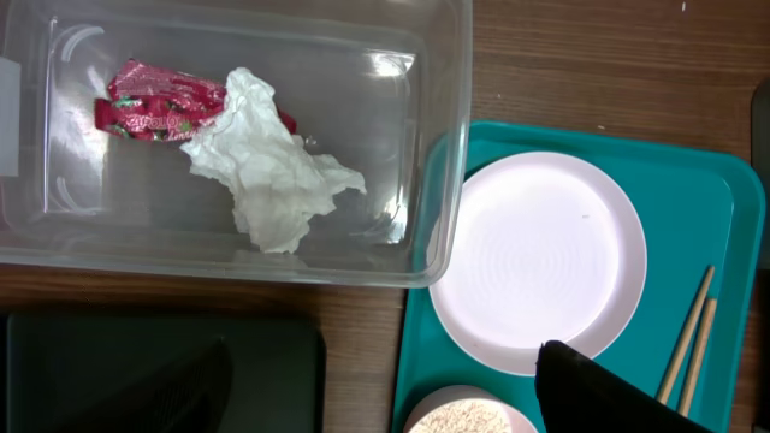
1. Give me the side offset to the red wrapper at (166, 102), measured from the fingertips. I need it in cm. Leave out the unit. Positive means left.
+15.1
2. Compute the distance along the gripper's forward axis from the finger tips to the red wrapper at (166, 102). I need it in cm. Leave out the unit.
20.5
